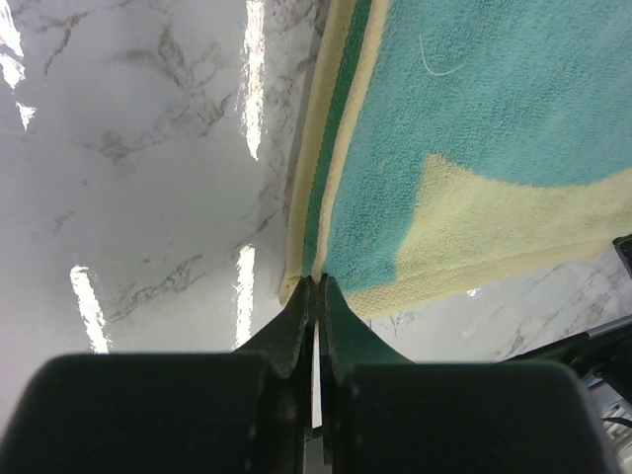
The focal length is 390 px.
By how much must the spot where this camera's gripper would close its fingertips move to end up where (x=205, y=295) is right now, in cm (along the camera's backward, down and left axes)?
(-0.3, 0.4, 4.4)

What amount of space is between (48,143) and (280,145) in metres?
0.064

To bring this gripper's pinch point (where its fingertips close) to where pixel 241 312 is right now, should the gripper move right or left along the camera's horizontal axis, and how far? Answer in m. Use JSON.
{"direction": "left", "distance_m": 0.033}

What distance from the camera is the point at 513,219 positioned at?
7.57 inches

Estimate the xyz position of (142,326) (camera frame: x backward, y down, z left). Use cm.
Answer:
(-14.8, 3.4, 6.9)

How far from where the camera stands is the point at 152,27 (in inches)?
3.66

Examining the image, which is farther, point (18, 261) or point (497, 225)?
point (497, 225)

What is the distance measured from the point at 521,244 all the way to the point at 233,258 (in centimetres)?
15.8

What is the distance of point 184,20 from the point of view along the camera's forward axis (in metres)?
0.095

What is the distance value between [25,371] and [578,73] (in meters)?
0.238

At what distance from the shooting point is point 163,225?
12.6 cm

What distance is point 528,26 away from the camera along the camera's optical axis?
129 mm

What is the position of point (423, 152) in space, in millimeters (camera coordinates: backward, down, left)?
(-142, -31, -37)

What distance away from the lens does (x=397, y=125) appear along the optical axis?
0.130 metres

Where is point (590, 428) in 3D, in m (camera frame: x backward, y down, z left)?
(-0.032, 0.016, -0.022)

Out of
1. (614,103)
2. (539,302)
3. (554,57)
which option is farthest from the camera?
(539,302)

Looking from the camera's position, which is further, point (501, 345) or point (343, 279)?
point (501, 345)

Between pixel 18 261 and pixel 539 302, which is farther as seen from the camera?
pixel 539 302

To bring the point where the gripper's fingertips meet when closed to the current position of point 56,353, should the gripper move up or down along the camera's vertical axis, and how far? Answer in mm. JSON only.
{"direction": "down", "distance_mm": 23}

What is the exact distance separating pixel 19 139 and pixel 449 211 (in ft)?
0.489

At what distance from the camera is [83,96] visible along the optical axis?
0.314 feet

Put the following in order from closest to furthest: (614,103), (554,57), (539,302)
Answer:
(554,57), (614,103), (539,302)

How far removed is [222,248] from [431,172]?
0.084m

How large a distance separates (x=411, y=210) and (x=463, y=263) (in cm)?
5.9

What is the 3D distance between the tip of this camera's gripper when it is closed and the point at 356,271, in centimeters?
2.0

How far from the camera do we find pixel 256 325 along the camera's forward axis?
0.174 m

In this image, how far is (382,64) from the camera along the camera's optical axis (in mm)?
115
